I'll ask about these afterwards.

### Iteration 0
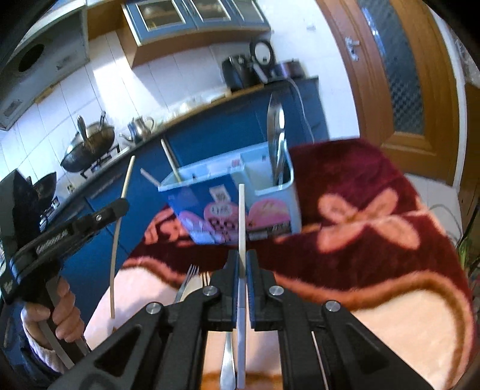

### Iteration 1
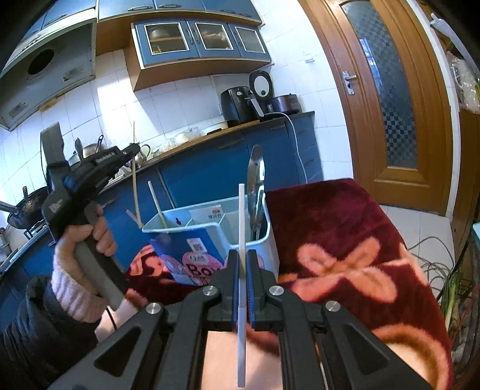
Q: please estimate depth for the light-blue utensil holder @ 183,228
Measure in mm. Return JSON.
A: {"result_mm": 217}
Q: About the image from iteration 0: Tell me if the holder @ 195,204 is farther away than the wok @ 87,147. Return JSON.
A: {"result": false}
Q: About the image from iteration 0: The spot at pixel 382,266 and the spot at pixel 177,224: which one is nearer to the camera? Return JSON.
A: {"result": "spot at pixel 382,266"}
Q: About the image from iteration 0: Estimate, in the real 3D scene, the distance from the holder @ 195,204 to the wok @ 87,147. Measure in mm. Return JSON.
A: {"result_mm": 665}
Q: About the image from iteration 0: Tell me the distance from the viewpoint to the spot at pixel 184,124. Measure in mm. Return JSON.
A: {"result_mm": 655}
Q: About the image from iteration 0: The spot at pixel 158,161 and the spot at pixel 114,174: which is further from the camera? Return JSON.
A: {"result": "spot at pixel 158,161"}
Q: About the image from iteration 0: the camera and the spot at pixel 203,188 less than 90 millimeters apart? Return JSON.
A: {"result": false}
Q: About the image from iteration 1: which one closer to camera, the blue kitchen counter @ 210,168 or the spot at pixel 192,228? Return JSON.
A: {"result": "spot at pixel 192,228"}
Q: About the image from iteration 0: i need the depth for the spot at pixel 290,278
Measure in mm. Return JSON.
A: {"result_mm": 190}
